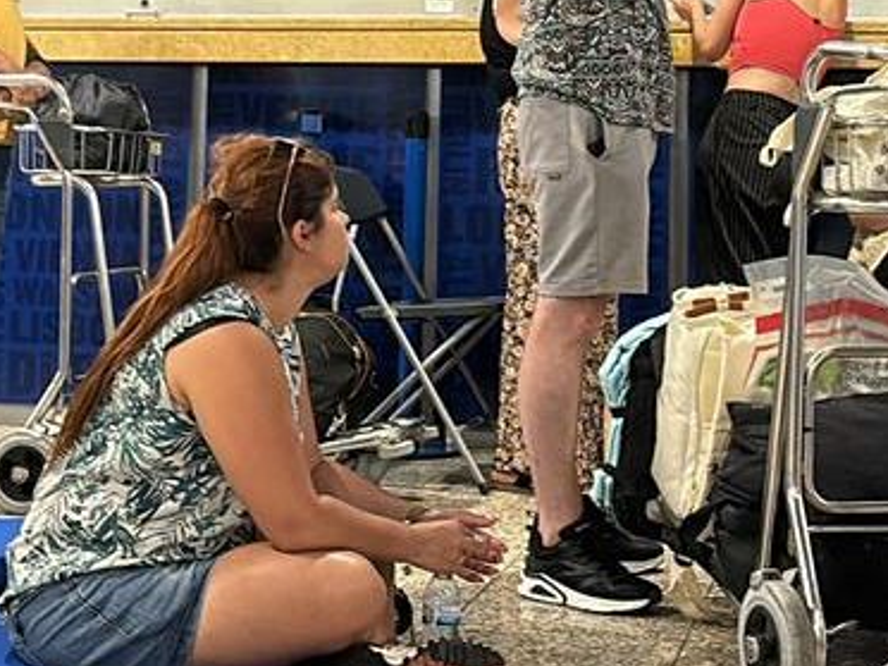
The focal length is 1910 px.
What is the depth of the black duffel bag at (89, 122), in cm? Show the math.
Edge pixels: (38, 122), (152, 123)
Actual size ≈ 27.5 cm
Size in pixels = sqrt((152 - 38)^2 + (123 - 122)^2) = 114 px
Distance from the camera = focal length * actual size / size in pixels = 1910 * 27.5 / 114 = 460.7 cm
